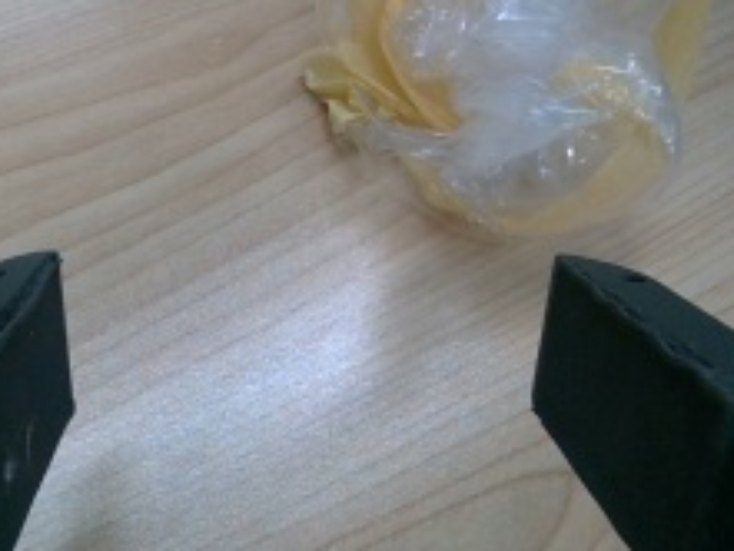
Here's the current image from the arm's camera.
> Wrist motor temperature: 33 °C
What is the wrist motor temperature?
33 °C
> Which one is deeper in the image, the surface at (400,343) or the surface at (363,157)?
the surface at (363,157)
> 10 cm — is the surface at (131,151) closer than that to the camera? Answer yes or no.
no
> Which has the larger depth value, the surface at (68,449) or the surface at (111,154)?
the surface at (111,154)
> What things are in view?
Crumpled clear and yellow plastic, two black gripper fingers, a wood-grain surface
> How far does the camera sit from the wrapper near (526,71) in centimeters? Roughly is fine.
roughly 15 cm
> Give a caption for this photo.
A robot gripper is open over a wooden surface near crumpled clear and yellow plastic.
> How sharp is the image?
Somewhat blurry and low resolution
